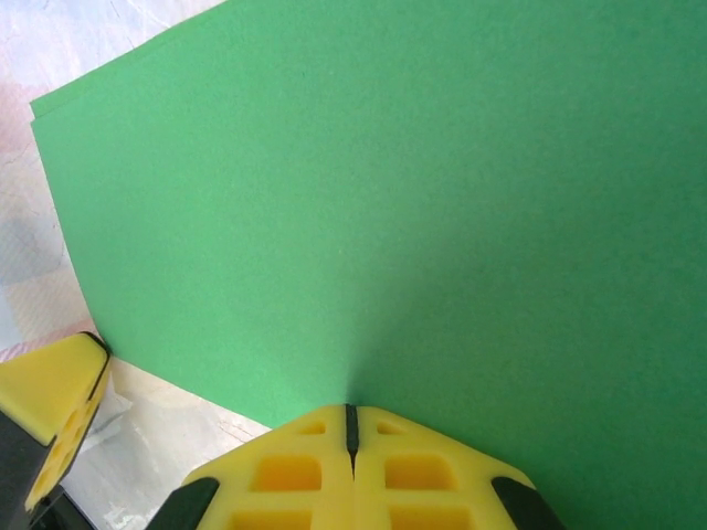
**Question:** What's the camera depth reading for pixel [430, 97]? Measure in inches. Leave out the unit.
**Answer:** 2.4

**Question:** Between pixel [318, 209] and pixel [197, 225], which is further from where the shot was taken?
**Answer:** pixel [197, 225]

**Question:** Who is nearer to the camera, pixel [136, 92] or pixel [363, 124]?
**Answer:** pixel [363, 124]

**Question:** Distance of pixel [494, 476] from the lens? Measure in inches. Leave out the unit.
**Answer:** 2.5

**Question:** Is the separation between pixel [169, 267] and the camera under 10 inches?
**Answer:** yep

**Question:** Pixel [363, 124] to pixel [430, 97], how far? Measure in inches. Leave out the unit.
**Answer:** 0.5

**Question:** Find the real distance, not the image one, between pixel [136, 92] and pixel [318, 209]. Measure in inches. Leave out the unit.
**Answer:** 2.4

